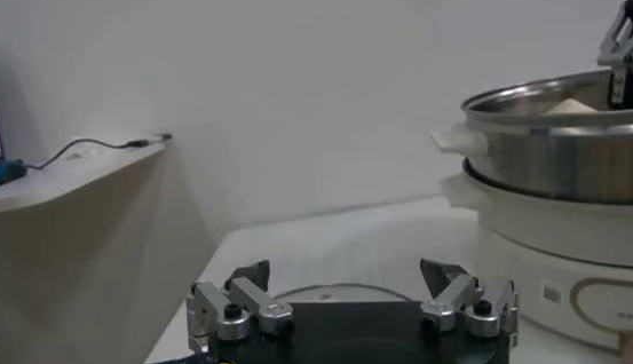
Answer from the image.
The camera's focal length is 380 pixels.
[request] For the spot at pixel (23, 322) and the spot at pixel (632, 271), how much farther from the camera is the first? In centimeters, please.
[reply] The spot at pixel (23, 322) is farther from the camera than the spot at pixel (632, 271) by 61.0 centimetres.
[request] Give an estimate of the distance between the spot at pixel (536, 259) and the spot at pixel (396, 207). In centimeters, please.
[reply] Taking depth into account, the spot at pixel (536, 259) and the spot at pixel (396, 207) are 40.7 centimetres apart.
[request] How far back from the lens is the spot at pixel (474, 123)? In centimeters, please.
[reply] The spot at pixel (474, 123) is at a depth of 37.9 centimetres.
